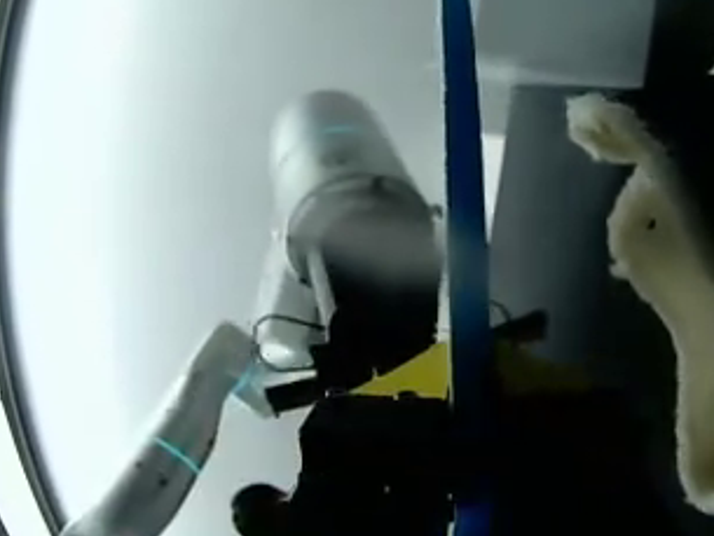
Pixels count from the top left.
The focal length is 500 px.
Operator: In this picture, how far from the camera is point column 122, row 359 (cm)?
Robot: 182.7 cm.
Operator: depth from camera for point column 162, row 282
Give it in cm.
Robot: 172.7 cm.
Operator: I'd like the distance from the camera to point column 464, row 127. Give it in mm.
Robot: 89 mm.
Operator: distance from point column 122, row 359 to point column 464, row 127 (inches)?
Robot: 80.2 in.
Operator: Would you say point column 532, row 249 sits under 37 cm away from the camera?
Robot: No.
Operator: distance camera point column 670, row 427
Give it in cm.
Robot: 25.6 cm.
